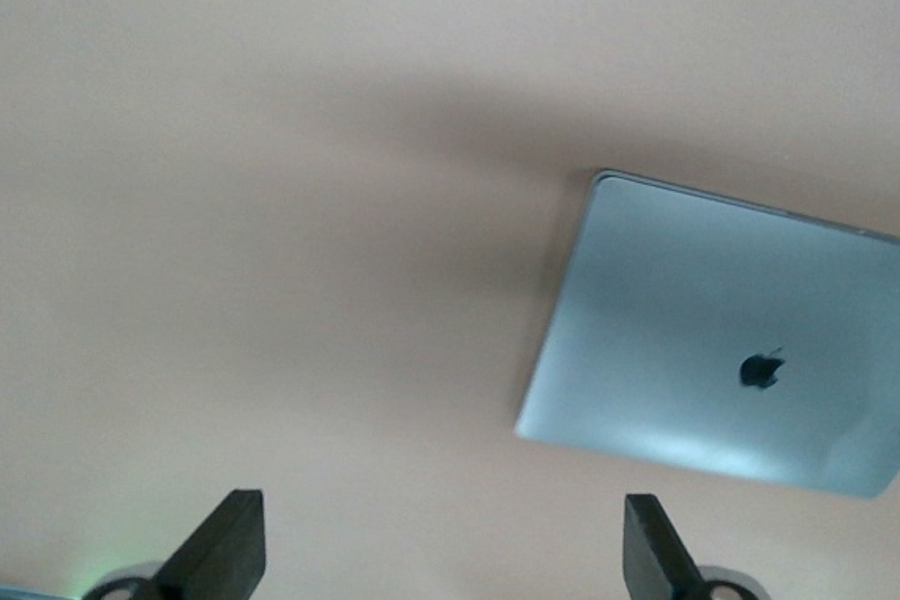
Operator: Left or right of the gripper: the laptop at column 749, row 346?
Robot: right
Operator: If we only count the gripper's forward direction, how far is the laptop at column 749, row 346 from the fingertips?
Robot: 26.2 centimeters
